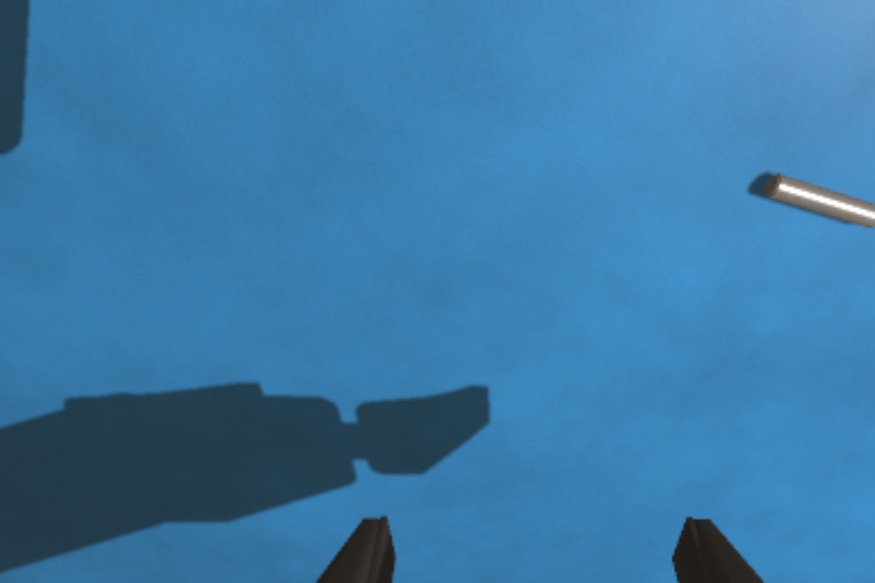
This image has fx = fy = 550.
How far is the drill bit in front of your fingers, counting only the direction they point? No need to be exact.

6 cm

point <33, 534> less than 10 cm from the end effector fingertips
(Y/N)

N

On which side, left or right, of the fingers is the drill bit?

right

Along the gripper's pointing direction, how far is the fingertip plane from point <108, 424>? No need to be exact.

7 cm

